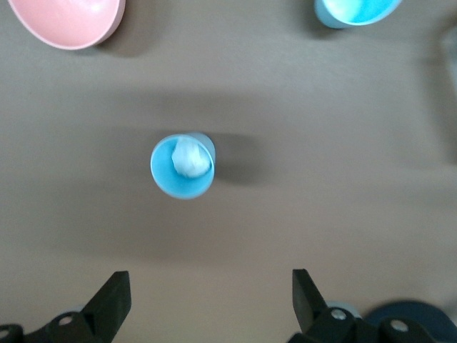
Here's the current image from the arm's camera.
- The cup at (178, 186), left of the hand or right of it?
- left
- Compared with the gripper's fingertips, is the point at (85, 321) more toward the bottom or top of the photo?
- bottom
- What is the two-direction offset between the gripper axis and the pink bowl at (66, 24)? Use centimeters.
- left 19.7 centimeters and up 22.5 centimeters
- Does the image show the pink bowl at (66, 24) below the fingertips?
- no
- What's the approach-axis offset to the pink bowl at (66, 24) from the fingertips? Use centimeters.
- 21.5 centimeters
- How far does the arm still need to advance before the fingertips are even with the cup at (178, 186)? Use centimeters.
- 20.9 centimeters
